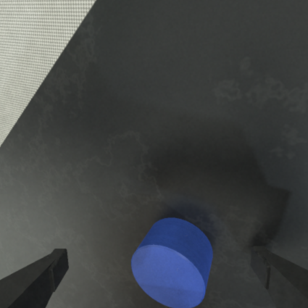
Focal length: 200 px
From the camera's point of view, is the spot at 123,23 more than 200 mm away? Yes or no?
Answer:
No
Need the farther of the spot at 48,120 and the cylinder located at 173,263 from the camera. Answer in a sentence.
Answer:
Between the cylinder located at 173,263 and the spot at 48,120, the one that lies farther from the camera is the spot at 48,120.
Please estimate how far the spot at 124,11 lies from the cylinder located at 173,263. Answer in a sentence.
Answer:
The direct distance between the spot at 124,11 and the cylinder located at 173,263 works out to 136 mm.
What depth would a depth sensor at the camera report for the spot at 212,174? Answer in a sentence.
Answer:
The range from the camera to the spot at 212,174 is 115 mm.
distance the spot at 123,23 and the spot at 48,120
Answer in a sentence.
Answer:
Taking depth into account, the spot at 123,23 and the spot at 48,120 are 89 mm apart.
What's the distance to the spot at 70,32 from the camera position? Answer in a sentence.
Answer:
The spot at 70,32 lies at roughly 913 mm from the camera.
Give me the range from the camera to the spot at 170,74. Answer in a sentence.
Answer:
The spot at 170,74 sits 108 mm from the camera.
Could you estimate how far the spot at 217,187 is from the camera? Answer in a sentence.
Answer:
Measured from the camera, the spot at 217,187 is 116 mm away.
